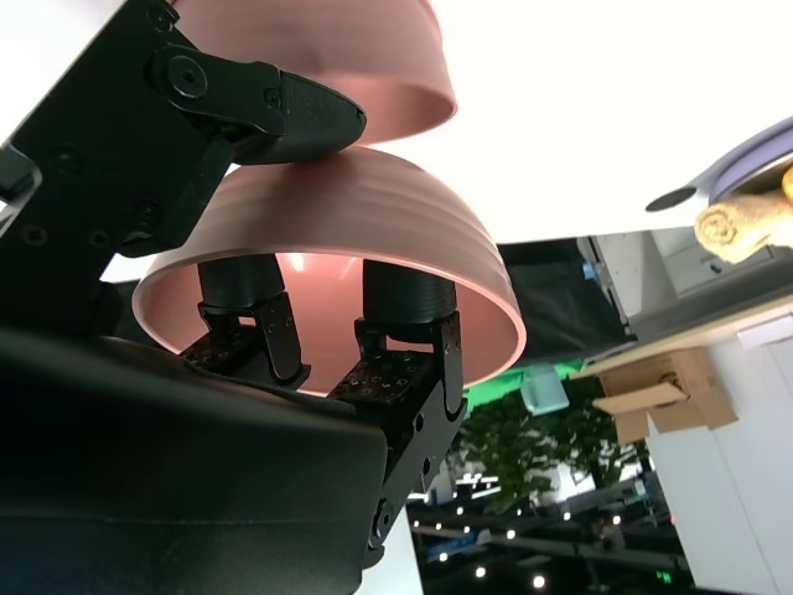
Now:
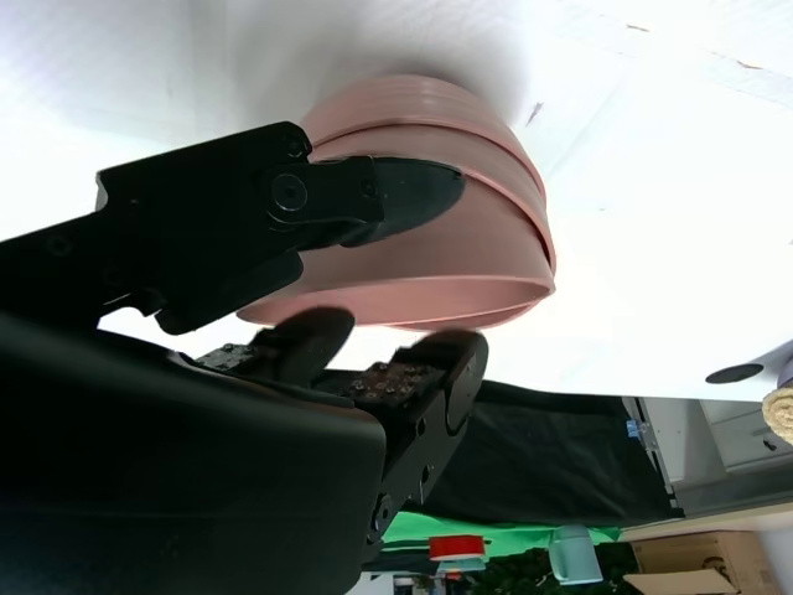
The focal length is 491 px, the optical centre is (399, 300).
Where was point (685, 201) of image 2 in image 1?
[604, 21]
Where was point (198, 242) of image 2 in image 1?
moved
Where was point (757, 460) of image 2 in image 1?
[705, 284]
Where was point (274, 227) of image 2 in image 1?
moved
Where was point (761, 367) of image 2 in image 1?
[694, 189]
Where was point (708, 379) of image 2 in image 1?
[647, 209]
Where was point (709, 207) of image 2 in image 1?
[628, 25]
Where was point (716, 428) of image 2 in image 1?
[669, 261]
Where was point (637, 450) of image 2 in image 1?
[594, 290]
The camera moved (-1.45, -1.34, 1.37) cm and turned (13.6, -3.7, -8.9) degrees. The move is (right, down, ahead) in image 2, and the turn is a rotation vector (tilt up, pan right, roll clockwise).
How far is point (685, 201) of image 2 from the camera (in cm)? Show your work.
Match in image 1: (604, 21)
Lens distortion: small
Corrected for the turn = (604, 21) rotated by (-13.6, 3.7, 8.9) degrees = (652, 187)
Disparity in x = 652 - 685 = -33 px
Pixels from centre = 652 - 399 = 253 px
Depth = (focal length · move right - pixels from centre · move ahead) / disparity = (491 · (-1.45) - 253 · 1.37) / (-33) = (-711.95 - 346.61) / (-33) = -1058.56 / (-33) = 32.1 cm
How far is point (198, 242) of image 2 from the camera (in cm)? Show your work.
Match in image 1: it moved, so can't triangulate
Estimated depth ≈ 8.5 cm
